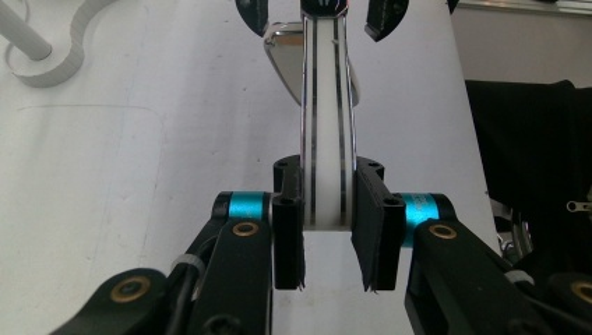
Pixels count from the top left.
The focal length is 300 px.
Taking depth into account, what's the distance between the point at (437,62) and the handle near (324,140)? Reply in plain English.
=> From the point at (437,62) to the handle near (324,140) it is 9.8 inches.
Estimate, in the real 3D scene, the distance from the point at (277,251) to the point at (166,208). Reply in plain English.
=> The real-world distance between the point at (277,251) and the point at (166,208) is approximately 7.4 inches.
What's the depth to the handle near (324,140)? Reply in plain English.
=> The camera's distance to the handle near (324,140) comes out to 3.4 inches.
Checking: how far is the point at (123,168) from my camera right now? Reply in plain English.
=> From the look of it, the point at (123,168) is 9.6 inches from the camera.
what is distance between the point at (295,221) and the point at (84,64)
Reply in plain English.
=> distance from the point at (295,221) to the point at (84,64) is roughly 12.0 inches
